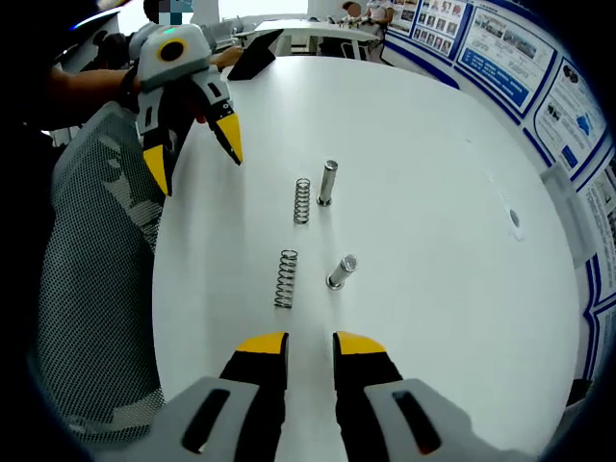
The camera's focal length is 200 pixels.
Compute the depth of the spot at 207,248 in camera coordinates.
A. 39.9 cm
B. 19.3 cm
B
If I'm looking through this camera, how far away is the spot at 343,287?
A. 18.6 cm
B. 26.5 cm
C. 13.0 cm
A
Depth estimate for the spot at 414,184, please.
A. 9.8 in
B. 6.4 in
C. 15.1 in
A
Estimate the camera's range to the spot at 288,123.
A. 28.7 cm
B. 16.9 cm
A
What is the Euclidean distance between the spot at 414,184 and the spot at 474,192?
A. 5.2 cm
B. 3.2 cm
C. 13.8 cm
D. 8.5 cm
C
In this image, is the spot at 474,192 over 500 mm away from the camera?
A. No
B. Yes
A
